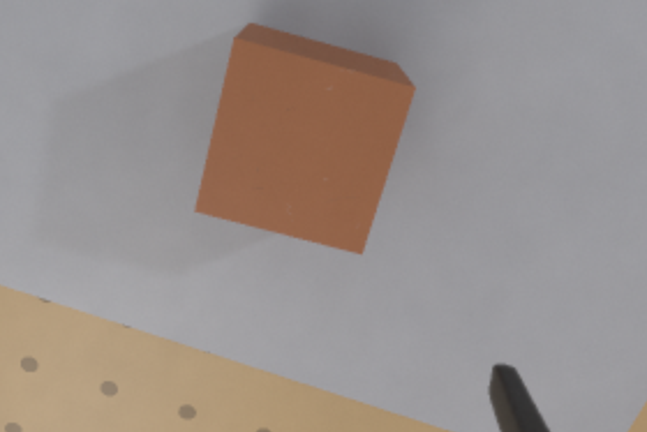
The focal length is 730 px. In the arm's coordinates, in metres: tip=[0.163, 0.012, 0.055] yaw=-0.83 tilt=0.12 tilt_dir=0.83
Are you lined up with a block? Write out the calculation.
Block: at (303, 137)
Spot straight below the gripper: (271, 184)
Gap right in the image ~ 0.009 m
Gap up in the image ~ 0.015 m
Image right, in the arm's axes = (cos(yaw), sin(yaw)) = (cos(-0.83), sin(-0.83)) = (0.675, -0.738)
Image up, in the arm's axes = (-sin(yaw), cos(yaw)) = (0.738, 0.675)
Move = gap right * image right + gap up * image up = 0.009 * (0.675, -0.738) + 0.015 * (0.738, 0.675) = (0.017, 0.003) m
Target = tip + move = (0.163, 0.012) + (0.017, 0.003) = (0.180, 0.015) m
Length of the move = sqrt(0.017**2 + 0.003**2) = 0.017 m
Lined up (within 0.02 m)? 0.017 < 0.02, so yes
